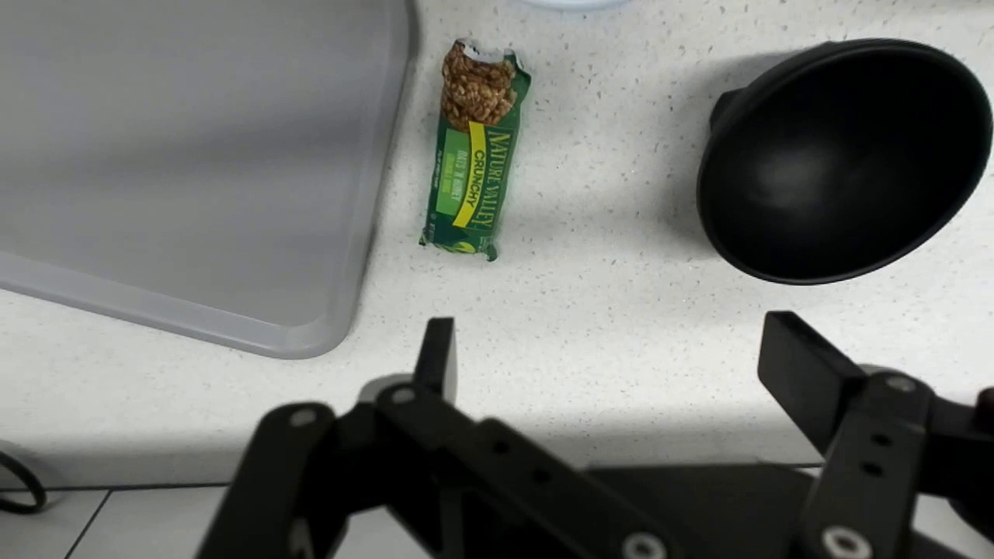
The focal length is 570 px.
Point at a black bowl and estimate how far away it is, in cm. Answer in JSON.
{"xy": [847, 152], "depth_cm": 30.1}
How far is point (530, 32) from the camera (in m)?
0.287
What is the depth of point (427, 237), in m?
0.345
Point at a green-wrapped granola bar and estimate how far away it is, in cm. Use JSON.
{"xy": [488, 82], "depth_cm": 28.6}
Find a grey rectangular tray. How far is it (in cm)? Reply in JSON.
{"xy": [198, 111], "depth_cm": 32.1}
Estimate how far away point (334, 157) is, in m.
0.334
